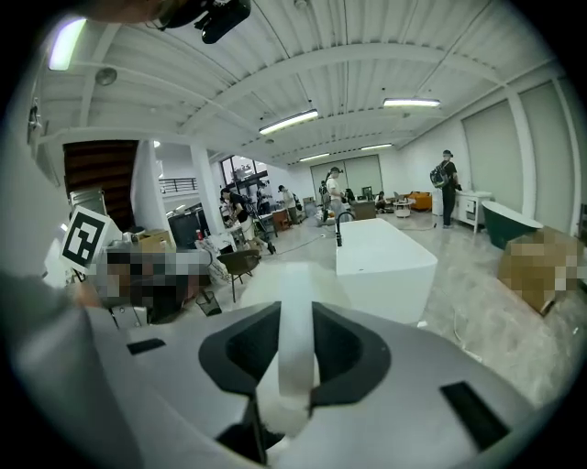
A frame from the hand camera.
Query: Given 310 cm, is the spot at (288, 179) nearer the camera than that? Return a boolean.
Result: false
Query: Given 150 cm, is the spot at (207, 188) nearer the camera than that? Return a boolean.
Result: false
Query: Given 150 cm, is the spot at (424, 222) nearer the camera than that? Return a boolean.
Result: false
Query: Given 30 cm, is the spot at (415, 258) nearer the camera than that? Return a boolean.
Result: false
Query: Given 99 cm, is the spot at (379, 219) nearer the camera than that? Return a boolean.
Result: false
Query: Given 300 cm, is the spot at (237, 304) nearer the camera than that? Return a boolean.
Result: true
